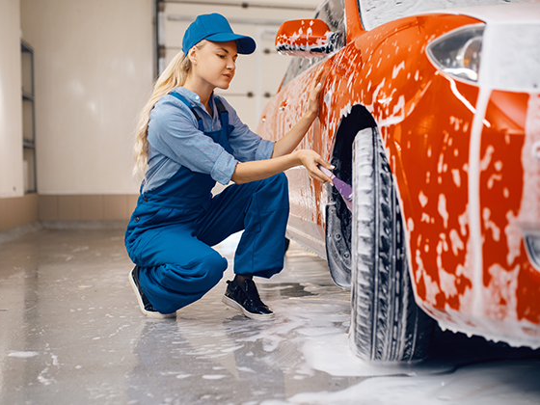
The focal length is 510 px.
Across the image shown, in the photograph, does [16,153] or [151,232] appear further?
[16,153]

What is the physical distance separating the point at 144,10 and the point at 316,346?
5602mm

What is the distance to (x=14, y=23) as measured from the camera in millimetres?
5211

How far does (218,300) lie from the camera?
2242mm

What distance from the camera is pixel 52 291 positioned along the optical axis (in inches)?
95.6

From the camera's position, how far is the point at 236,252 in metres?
2.06

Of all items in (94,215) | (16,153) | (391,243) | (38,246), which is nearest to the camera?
(391,243)

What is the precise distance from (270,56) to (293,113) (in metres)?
4.47

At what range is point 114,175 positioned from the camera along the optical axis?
6.20m

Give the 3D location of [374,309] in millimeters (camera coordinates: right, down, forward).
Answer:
(243, 247, 1191)

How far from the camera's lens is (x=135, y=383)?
4.21ft

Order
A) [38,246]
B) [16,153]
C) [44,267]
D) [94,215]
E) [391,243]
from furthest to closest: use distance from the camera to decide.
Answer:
1. [94,215]
2. [16,153]
3. [38,246]
4. [44,267]
5. [391,243]

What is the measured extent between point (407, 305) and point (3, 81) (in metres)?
4.78

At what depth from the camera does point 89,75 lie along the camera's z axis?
19.9 feet

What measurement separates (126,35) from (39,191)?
2112mm

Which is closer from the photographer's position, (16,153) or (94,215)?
(16,153)

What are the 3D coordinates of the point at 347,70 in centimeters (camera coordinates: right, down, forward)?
(22, -37, 145)

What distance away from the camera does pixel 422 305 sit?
1.08m

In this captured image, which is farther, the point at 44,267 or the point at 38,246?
the point at 38,246

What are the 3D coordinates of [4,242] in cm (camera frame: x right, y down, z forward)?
(-230, 35, 447)

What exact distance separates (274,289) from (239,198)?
0.59 m

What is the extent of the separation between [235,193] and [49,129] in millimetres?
4678

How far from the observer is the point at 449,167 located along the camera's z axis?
0.97 metres
